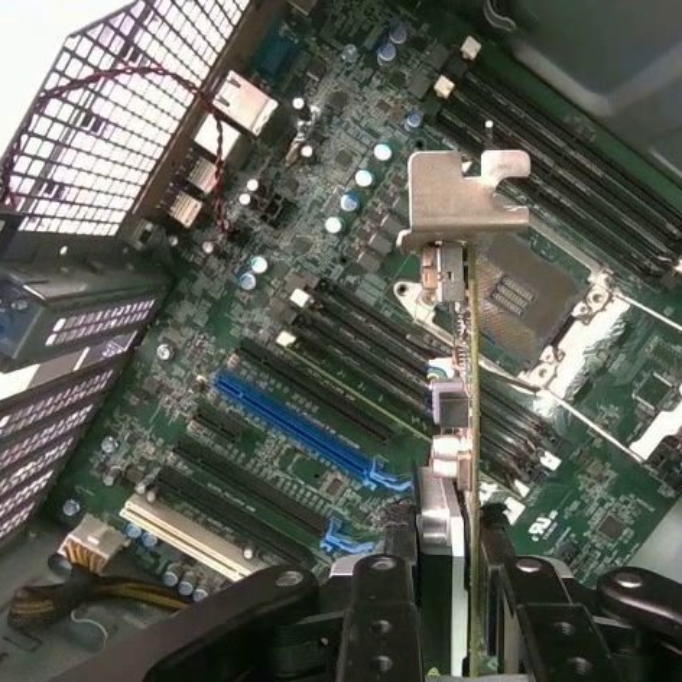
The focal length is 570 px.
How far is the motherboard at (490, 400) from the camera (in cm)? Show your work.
Real size ≈ 30.4 cm
Edges: (162, 216), (672, 502)
Size in pixels = √((672 − 162)² + (502 − 216)²) = 585 px
Distance from the camera = focal length × real size ÷ size in pixels = 570 × 30.4 ÷ 585 = 29.6 cm
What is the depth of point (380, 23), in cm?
26.4
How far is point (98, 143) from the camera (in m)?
0.190
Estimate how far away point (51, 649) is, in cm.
24.6
